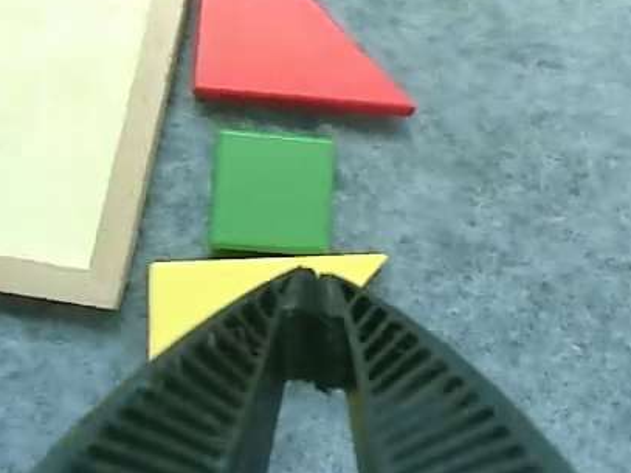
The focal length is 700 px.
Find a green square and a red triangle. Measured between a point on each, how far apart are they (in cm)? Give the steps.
Green square: at (273, 179), depth: about 20.8 cm
Red triangle: at (270, 47), depth: about 21.7 cm
Gap across the image: about 4.1 cm
Depth gap = 21.7 - 20.8 = 0.9 cm
Total distance = sqrt(gap across the image^2 + depth gap^2) = sqrt(4.1^2 + 0.9^2) = 4.2 cm
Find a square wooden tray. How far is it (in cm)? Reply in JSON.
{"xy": [14, 13], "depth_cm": 21.4}
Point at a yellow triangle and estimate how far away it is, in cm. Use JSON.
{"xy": [186, 289], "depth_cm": 19.7}
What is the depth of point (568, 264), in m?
0.226
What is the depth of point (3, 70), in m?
0.210
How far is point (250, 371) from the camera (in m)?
0.099
